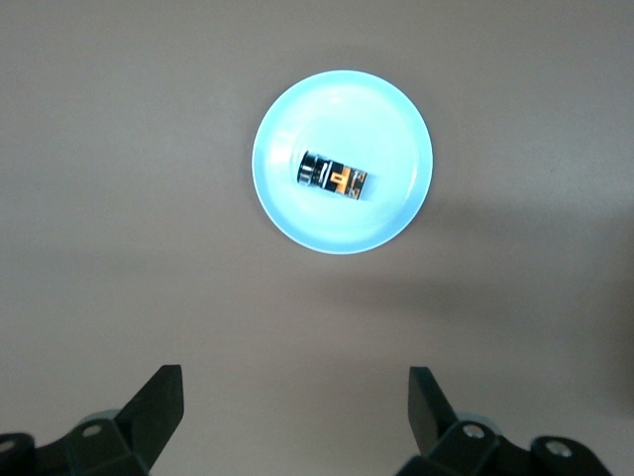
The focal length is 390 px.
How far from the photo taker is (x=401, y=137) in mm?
398

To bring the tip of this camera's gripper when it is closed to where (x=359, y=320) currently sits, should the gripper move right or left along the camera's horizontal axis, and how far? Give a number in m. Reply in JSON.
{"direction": "right", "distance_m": 0.055}

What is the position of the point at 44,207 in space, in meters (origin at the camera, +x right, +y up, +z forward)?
(-0.318, 0.040, 0.438)

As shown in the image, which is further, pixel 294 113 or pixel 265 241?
pixel 265 241

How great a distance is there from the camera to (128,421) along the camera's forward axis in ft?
0.375

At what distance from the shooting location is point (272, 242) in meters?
0.431

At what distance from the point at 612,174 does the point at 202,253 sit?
1.480 ft

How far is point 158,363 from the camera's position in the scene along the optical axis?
46.2 centimetres

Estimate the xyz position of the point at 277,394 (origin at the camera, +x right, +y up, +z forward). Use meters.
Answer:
(-0.051, -0.182, 0.460)

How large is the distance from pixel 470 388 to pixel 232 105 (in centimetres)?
41.7

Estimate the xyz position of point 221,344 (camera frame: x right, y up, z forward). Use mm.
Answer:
(-117, -121, 454)

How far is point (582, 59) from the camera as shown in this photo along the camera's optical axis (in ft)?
1.261

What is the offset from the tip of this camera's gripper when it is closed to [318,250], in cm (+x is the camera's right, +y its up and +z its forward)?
(0.8, 5.4, 24.7)

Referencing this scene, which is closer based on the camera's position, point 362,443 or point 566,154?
point 566,154

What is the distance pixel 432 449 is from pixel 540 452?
28 mm

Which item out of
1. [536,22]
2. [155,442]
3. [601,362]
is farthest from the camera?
[601,362]

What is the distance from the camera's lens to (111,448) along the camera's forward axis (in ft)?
0.313

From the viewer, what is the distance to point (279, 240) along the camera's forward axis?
16.94 inches

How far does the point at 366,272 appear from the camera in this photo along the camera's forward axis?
1.414ft

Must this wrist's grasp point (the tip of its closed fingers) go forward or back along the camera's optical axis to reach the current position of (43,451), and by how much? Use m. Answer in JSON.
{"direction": "back", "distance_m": 0.062}

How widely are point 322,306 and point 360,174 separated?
0.517 feet

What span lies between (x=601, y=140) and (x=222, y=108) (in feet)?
1.311

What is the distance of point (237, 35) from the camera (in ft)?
1.307

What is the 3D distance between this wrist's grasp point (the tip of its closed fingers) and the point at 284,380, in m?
0.312

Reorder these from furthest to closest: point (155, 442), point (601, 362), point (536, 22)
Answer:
point (601, 362) → point (536, 22) → point (155, 442)

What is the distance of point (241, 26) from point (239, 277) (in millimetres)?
268

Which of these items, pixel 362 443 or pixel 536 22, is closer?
pixel 536 22
